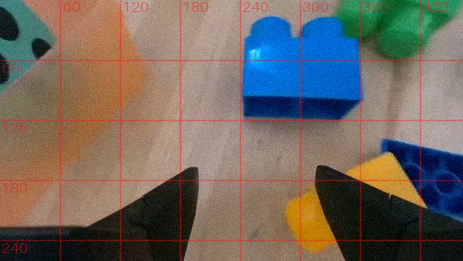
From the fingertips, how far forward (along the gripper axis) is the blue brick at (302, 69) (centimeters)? 4 centimeters.
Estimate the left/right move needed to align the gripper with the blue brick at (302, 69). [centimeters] Right 3 centimeters.
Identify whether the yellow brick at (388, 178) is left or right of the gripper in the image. Right.
